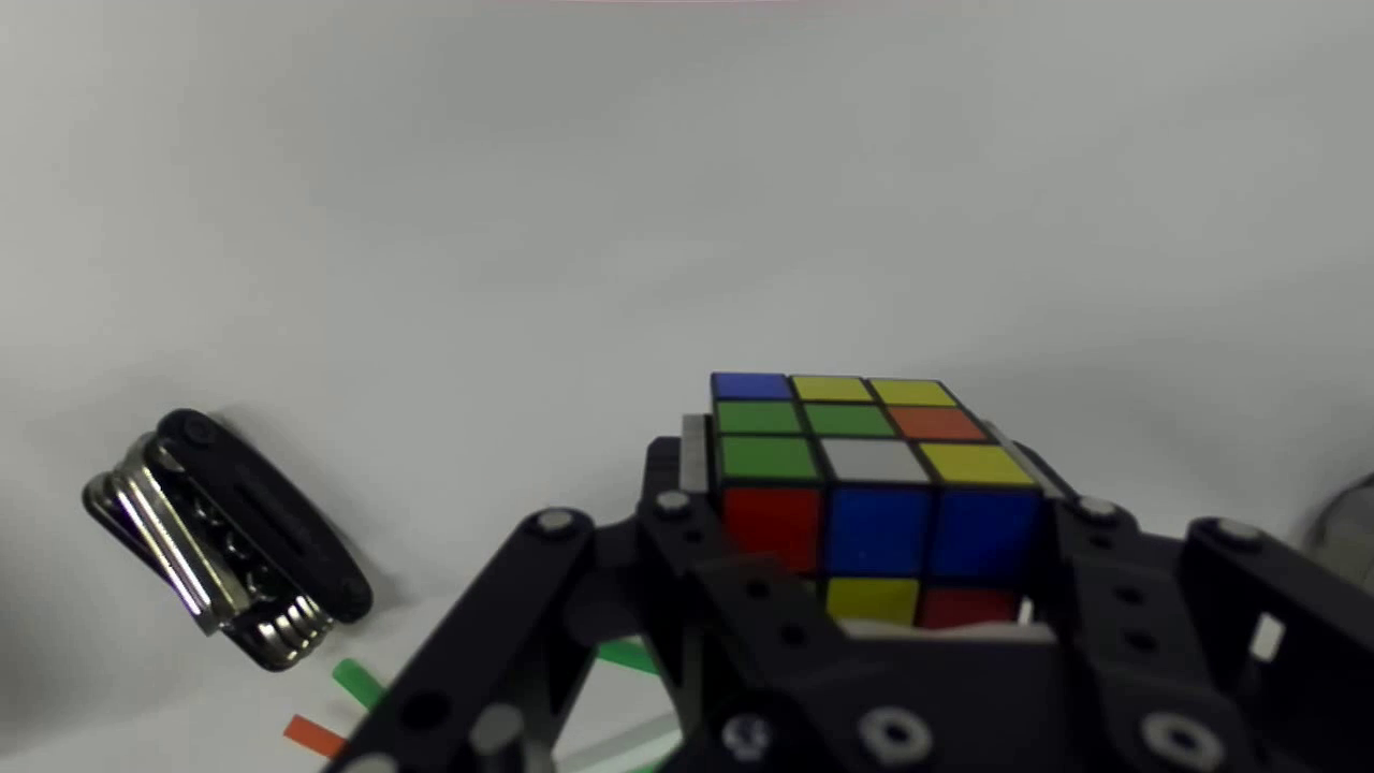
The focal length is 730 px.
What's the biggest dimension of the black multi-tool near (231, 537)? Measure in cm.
8.7
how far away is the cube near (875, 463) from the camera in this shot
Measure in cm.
13.0
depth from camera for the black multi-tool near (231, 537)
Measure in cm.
23.4
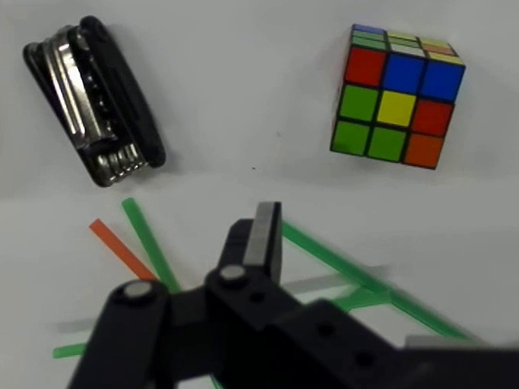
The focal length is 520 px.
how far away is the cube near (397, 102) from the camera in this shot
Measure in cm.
24.2
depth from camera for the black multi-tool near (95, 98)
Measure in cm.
28.1
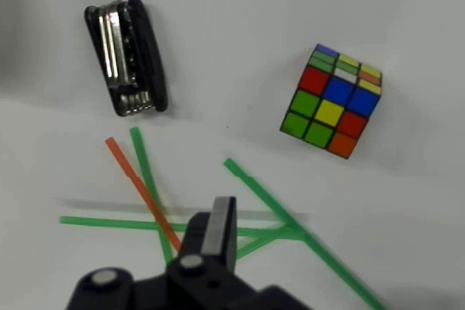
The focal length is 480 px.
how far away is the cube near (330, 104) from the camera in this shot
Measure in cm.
32.3
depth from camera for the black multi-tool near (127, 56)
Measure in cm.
36.6
